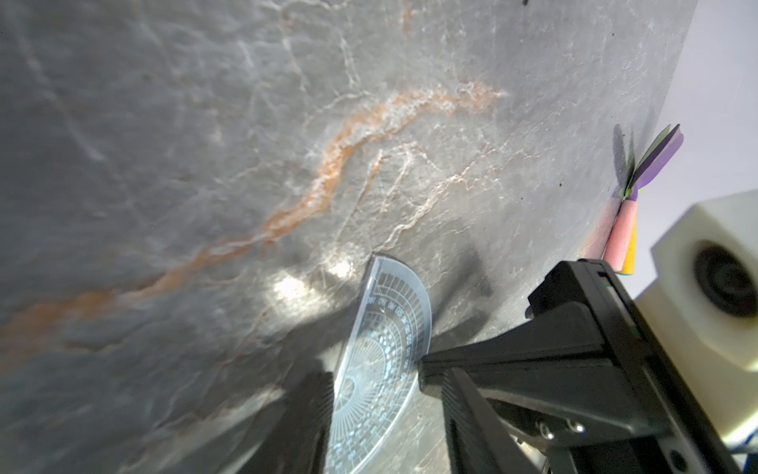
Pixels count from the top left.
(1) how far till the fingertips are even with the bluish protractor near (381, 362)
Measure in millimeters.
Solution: 18
